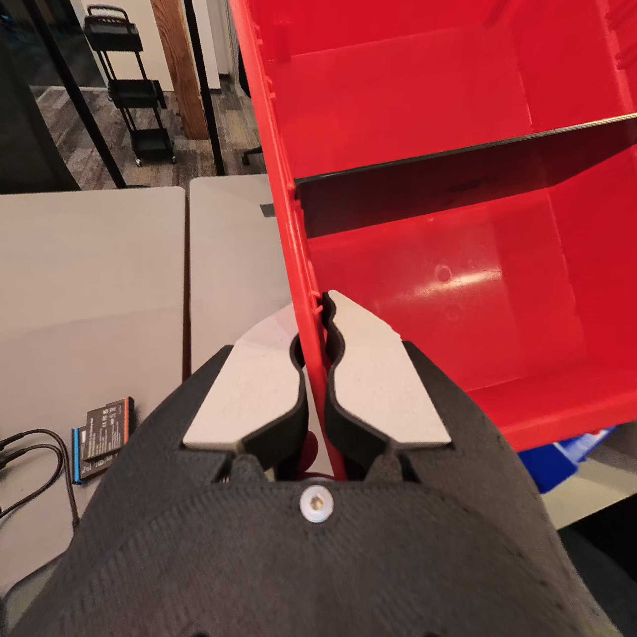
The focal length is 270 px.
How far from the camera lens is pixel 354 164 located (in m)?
0.184

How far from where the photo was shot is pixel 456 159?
0.119 meters

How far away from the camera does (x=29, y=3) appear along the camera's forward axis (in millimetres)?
971

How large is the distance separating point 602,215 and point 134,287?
522mm

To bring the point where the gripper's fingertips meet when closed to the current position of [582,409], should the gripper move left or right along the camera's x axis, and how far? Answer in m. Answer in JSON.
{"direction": "right", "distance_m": 0.139}

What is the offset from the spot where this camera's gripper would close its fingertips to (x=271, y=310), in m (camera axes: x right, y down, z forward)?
(-0.071, -0.002, 0.260)

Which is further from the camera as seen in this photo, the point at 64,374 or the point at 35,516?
the point at 64,374

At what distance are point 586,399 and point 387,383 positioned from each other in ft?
0.486

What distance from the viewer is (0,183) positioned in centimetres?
67.5

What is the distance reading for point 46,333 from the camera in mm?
353

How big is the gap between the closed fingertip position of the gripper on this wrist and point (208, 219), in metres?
0.477

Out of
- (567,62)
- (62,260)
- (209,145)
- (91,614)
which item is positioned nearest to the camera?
(91,614)

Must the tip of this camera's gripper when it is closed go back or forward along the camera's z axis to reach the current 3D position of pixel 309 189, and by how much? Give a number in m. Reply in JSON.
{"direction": "back", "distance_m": 0.030}

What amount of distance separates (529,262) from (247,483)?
223mm

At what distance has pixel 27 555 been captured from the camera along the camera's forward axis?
22.8cm

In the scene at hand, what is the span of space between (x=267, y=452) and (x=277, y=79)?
22.9 cm

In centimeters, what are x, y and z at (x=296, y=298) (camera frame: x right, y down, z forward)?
(-0.8, -0.7, 9.3)

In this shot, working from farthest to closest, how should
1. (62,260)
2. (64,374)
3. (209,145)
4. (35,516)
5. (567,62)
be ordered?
(209,145)
(62,260)
(64,374)
(35,516)
(567,62)

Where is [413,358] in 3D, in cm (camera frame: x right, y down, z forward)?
(3.1, 1.3, 8.7)

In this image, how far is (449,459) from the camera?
6.0 centimetres

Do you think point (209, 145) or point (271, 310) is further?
point (209, 145)

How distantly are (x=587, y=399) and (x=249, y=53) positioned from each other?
9.03 inches

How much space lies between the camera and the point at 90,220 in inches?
19.71

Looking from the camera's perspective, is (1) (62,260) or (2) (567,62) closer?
(2) (567,62)

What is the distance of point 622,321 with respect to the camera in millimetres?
167

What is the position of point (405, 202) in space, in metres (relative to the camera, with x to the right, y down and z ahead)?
(0.050, -0.067, 0.153)

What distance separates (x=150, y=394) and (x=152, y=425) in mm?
303
